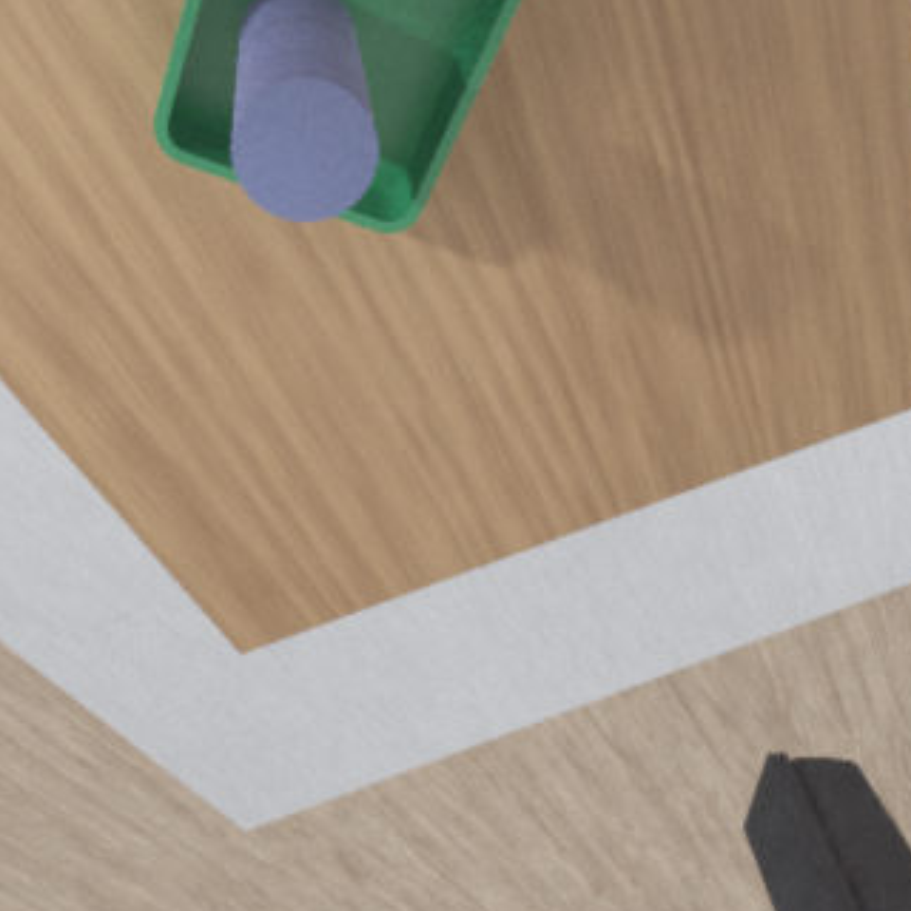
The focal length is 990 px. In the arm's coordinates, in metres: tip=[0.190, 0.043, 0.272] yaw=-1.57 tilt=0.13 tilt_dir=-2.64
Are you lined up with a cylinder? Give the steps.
Cylinder: pixel (303, 106)
Where the gripper would land: (268, 96)
Error right in the image ≈ 0.008 m
Error up in the image ≈ -0.003 m
Image right, in the arm's axes = (cos(yaw), sin(yaw)) = (cos(-1.57), sin(-1.57)) = (0.001, -1.000)
Image up, in the arm's axes = (-sin(yaw), cos(yaw)) = (1.000, 0.001)
Move = error right × image right + error up × image up = 0.008 × (0.001, -1.000) + (-0.003) × (1.000, 0.001) = (-0.003, -0.008) m
Goal = tip + move = (0.190, 0.043) + (-0.003, -0.008) = (0.187, 0.035) m
Length of the move = √((-0.003)² + (-0.008)²) = 0.009 m
Lined up (within 0.02 m)? 0.009 < 0.02, so yes
